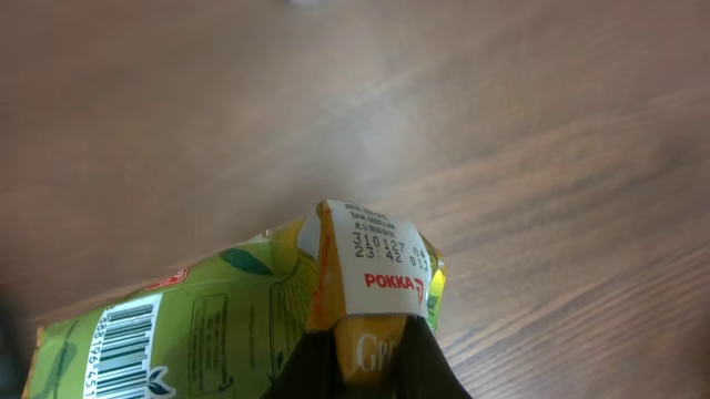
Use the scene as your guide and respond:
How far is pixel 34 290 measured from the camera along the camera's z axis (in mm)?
350

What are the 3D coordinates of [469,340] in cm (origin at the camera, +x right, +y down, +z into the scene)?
(11.7, 14.4, 36.8)

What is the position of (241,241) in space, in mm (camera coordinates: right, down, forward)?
(-113, 40, 355)

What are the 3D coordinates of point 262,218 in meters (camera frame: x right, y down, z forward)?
(-0.092, 0.018, 0.356)

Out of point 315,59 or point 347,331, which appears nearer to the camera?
point 347,331

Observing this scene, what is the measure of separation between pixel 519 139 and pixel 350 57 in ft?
0.62

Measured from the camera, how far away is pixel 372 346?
0.07 m

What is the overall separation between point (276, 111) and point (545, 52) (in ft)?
0.91

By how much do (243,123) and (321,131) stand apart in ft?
0.25

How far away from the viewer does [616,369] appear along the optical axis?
0.38 metres

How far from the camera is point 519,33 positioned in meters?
0.36

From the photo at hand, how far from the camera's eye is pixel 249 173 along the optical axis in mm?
354

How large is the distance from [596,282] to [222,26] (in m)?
0.46

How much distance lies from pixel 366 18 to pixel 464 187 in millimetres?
194

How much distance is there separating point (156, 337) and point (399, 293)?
6.9cm

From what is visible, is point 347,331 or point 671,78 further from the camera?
point 671,78

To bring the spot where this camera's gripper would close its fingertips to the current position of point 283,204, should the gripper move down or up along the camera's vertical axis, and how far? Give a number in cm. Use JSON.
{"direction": "up", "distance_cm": 3.0}

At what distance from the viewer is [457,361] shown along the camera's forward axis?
0.37 meters

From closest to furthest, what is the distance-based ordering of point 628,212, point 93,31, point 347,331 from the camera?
point 347,331, point 93,31, point 628,212

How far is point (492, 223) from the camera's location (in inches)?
14.37

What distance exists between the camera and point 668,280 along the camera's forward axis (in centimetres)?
37.5

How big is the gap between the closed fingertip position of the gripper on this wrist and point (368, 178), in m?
0.27

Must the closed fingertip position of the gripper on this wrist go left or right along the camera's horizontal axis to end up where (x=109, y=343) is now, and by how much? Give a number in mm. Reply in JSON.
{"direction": "left", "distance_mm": 66}

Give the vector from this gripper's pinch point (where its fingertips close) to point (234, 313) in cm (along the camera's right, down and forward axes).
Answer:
(-3.1, -0.4, 0.1)

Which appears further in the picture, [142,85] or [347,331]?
[142,85]

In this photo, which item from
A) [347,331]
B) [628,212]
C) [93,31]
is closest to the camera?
[347,331]

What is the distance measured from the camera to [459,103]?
1.179 feet
